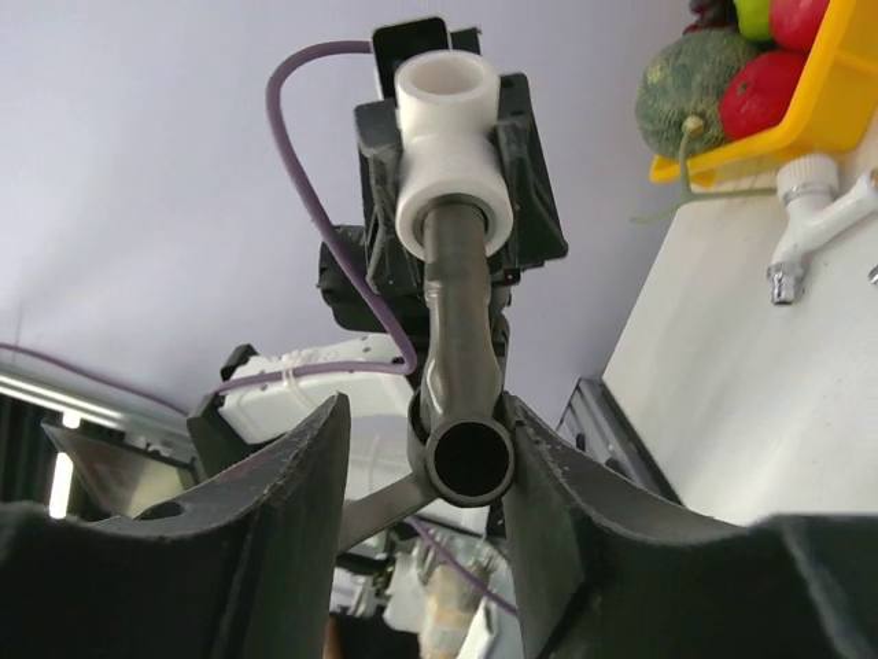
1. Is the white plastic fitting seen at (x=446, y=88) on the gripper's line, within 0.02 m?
no
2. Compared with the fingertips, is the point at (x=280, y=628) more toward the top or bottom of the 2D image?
Bottom.
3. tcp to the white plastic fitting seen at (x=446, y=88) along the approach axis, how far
Roughly 9.5 cm.
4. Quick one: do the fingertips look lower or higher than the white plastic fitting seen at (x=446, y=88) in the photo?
Lower.
